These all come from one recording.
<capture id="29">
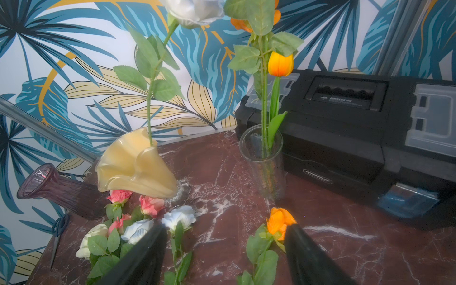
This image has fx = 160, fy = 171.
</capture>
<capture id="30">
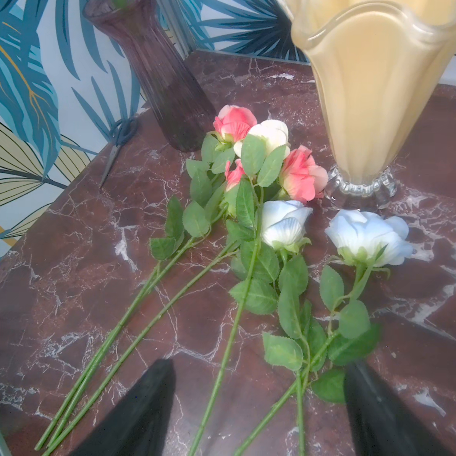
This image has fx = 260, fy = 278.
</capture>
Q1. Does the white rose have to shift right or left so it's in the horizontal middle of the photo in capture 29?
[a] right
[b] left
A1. a

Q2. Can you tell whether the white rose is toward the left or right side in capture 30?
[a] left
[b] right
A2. b

